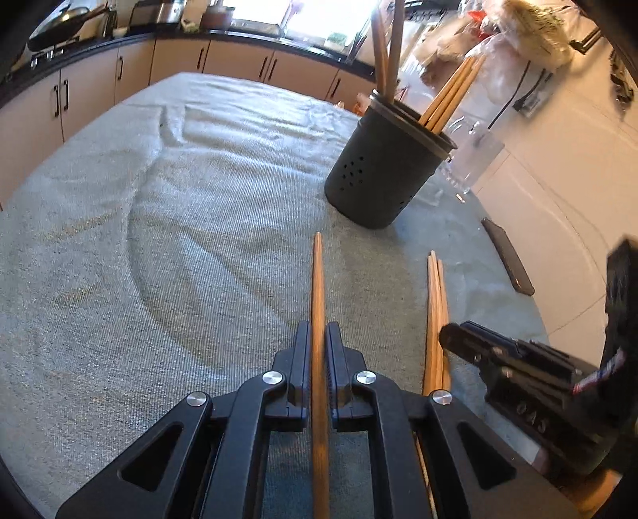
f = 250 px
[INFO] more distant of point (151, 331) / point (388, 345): Point (388, 345).
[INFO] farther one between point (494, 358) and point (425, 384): Point (425, 384).
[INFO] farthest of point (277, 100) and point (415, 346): Point (277, 100).
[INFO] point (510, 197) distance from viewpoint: 47.3 centimeters.
